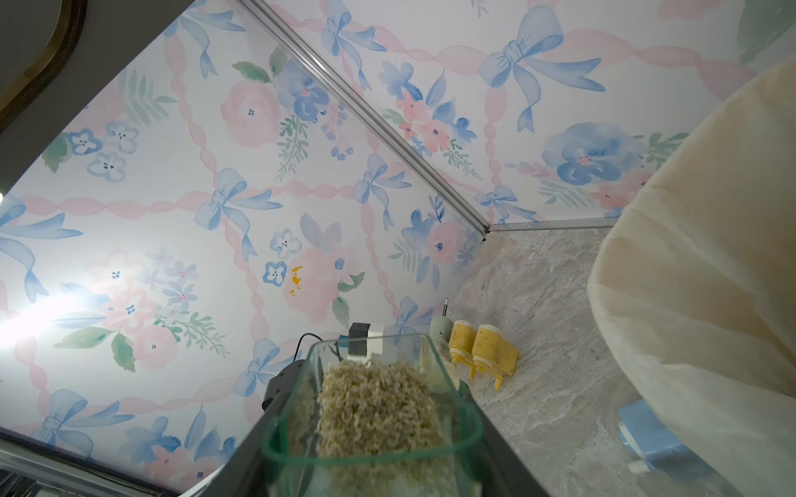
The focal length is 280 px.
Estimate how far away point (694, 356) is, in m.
0.158
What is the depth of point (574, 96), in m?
0.441
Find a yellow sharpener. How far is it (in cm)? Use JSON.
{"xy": [496, 354], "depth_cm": 53.5}
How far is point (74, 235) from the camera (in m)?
0.567
